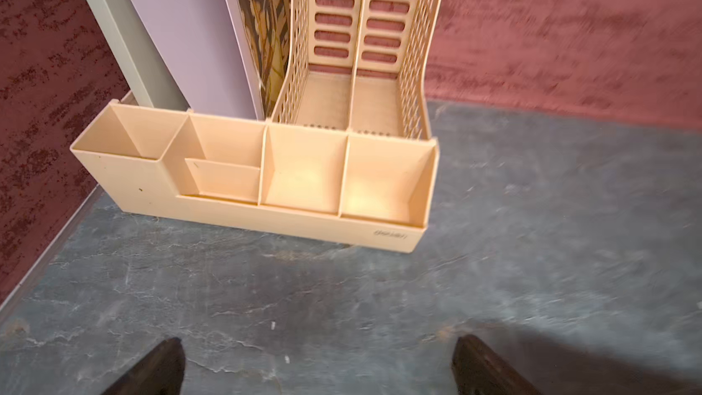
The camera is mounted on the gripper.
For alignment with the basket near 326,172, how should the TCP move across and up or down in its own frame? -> Shift 0.3 in right and 1.4 in down.
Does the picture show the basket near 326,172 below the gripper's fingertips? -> No.
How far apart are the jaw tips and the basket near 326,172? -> That's about 8.7 in.
